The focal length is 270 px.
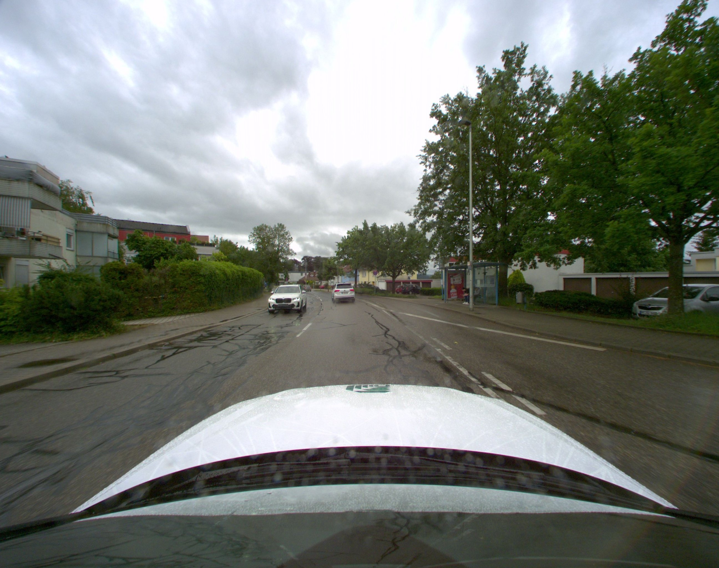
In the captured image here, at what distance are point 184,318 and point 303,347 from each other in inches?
373

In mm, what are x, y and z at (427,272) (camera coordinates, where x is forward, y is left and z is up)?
(37157, -8650, 1391)

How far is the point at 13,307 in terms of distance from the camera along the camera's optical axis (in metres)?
7.88

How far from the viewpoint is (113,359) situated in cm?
603

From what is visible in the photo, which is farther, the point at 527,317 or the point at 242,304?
the point at 242,304

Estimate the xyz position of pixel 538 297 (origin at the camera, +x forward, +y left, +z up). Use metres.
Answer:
(14.81, -9.56, -0.81)

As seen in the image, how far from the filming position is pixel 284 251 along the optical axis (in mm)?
47431

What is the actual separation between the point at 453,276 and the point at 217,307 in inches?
610

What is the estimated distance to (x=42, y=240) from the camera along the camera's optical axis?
15.2m

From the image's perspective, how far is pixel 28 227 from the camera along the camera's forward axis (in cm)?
1315

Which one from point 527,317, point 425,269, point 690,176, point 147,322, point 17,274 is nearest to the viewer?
point 690,176

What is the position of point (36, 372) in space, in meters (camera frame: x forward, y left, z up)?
(5.05, 6.16, -1.67)

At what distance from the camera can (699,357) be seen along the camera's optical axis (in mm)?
4759

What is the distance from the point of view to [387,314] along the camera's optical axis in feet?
41.8

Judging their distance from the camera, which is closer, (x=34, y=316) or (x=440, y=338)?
(x=440, y=338)

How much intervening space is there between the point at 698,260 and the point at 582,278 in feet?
56.7

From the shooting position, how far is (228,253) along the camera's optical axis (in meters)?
53.7

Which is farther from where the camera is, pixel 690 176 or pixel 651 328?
pixel 651 328

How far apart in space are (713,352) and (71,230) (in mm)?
33882

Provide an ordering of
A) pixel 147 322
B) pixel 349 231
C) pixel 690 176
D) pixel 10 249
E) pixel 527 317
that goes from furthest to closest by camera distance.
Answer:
pixel 349 231, pixel 10 249, pixel 147 322, pixel 527 317, pixel 690 176

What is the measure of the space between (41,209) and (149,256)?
12.3 m

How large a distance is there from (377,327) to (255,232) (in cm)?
4299

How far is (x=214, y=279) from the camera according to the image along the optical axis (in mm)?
16131
